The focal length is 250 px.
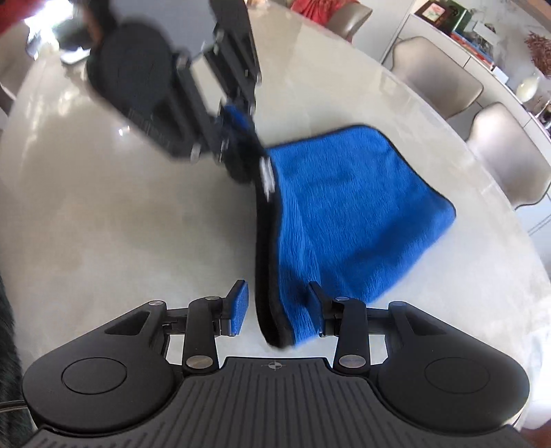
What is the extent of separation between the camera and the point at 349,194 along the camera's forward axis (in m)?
0.247

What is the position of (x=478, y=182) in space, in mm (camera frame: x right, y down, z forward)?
(428, -93, 413)

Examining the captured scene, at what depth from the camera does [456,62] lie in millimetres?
853

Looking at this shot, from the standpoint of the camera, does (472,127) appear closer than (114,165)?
No

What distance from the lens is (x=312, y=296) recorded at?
0.394 ft

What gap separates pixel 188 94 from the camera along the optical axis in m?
0.098

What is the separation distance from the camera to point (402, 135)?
1.267ft

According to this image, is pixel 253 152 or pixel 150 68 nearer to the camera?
pixel 150 68

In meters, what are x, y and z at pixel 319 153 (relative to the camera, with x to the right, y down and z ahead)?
(0.047, -0.078, 0.267)

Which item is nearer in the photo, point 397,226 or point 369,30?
point 397,226

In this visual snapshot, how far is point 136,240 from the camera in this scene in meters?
0.188

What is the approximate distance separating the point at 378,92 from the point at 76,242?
569mm

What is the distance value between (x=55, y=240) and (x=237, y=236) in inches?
6.51

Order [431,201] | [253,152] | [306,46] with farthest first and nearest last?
1. [306,46]
2. [431,201]
3. [253,152]

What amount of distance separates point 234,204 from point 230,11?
159 mm

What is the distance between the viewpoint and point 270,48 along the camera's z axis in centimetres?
44.4

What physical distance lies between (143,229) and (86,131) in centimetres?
15.8

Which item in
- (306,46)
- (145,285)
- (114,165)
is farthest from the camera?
(306,46)

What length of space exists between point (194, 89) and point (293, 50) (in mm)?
492

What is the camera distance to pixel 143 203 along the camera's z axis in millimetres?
205

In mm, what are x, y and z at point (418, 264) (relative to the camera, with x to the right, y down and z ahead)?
(158, 42, 252)

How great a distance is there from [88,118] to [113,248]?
187 millimetres

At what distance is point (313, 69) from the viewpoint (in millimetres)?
432
